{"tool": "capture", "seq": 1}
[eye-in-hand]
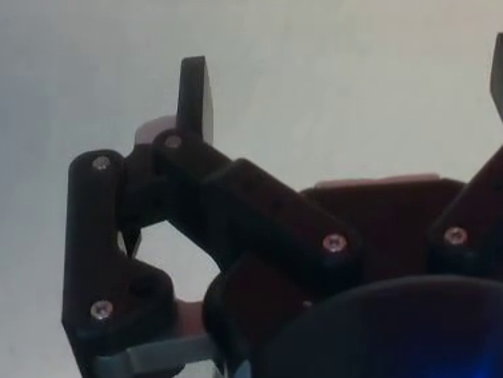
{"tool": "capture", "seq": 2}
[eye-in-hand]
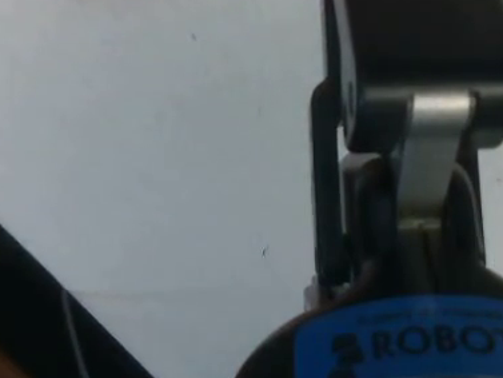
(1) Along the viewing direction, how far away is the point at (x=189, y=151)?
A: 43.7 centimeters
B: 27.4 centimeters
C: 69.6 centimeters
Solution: C
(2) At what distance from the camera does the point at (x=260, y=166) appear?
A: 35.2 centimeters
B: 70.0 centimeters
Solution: B
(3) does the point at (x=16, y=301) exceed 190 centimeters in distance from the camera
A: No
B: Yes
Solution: A
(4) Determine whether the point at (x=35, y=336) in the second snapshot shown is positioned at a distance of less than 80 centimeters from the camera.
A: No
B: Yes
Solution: A
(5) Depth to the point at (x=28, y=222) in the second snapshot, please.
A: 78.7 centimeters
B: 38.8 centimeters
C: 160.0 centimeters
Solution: A
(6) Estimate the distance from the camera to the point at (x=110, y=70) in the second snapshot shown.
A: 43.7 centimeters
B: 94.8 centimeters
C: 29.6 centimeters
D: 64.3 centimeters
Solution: D
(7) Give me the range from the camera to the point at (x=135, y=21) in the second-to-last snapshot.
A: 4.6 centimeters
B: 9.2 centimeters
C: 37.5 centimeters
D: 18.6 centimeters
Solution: C
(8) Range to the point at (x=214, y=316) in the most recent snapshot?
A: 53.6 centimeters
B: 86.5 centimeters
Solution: B
